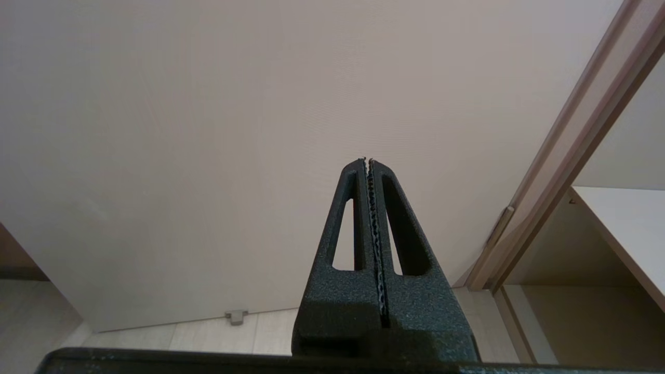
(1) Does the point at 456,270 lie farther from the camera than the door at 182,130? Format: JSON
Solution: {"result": true}
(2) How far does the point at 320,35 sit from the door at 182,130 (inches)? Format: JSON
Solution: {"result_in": 9.1}
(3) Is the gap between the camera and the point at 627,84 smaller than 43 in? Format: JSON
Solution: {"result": true}
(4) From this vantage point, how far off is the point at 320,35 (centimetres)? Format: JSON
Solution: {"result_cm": 41.0}
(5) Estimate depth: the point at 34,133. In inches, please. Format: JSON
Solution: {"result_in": 18.1}
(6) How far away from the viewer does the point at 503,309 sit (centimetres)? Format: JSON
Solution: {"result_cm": 81.5}
